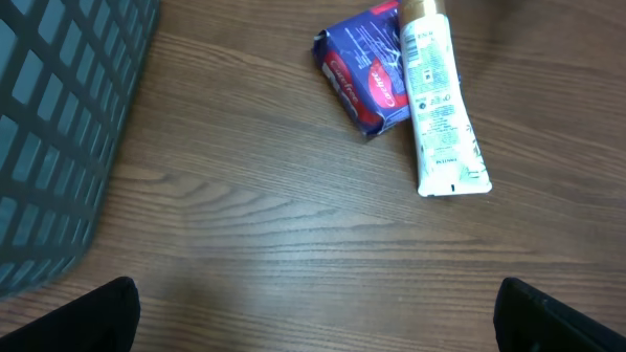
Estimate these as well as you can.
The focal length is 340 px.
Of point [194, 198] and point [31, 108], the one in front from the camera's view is point [31, 108].
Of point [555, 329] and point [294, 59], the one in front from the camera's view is point [555, 329].
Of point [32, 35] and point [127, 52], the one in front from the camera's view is point [32, 35].
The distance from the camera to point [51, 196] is 0.228 metres.
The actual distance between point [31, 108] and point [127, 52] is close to 0.136 metres.
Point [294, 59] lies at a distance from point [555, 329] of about 0.388 metres.
